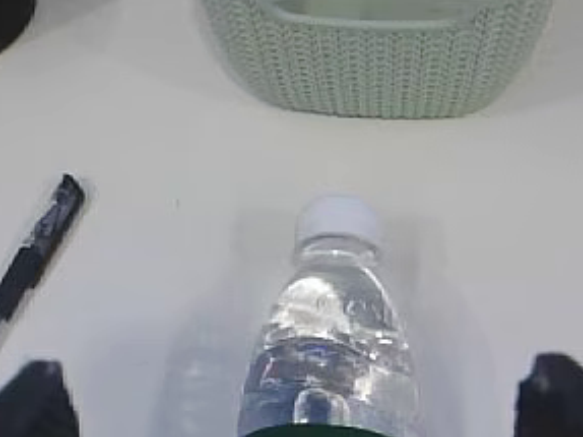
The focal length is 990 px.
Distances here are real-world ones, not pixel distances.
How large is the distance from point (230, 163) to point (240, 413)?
0.130 metres

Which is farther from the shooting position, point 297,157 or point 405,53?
point 297,157

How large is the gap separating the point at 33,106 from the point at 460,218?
0.201 metres

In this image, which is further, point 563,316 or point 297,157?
point 297,157

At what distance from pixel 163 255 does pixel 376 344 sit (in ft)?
0.379

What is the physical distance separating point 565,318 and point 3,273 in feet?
0.738

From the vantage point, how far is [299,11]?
365mm

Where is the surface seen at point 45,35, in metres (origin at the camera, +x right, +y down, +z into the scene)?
(-0.119, -0.089, 0.481)

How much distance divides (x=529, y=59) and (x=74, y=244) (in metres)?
0.217

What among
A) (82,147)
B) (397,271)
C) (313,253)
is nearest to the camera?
(313,253)

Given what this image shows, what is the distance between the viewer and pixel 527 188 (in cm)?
41.2

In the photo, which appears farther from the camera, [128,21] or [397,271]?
[128,21]

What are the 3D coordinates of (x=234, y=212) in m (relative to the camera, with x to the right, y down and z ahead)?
(-0.024, -0.003, 0.418)

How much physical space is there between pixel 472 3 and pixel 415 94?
67 mm

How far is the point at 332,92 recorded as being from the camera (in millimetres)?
415

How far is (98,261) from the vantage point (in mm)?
411

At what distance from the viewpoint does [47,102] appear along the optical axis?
45.8 cm

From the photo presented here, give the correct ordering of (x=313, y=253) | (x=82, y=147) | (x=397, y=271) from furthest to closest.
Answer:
(x=82, y=147)
(x=397, y=271)
(x=313, y=253)

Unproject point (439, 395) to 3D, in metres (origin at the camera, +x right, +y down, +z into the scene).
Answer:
(0.055, 0.065, 0.370)

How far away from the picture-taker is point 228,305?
395 mm

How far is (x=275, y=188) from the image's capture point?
42.3cm

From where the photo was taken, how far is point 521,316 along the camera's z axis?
383 millimetres

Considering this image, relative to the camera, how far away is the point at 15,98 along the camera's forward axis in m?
0.461
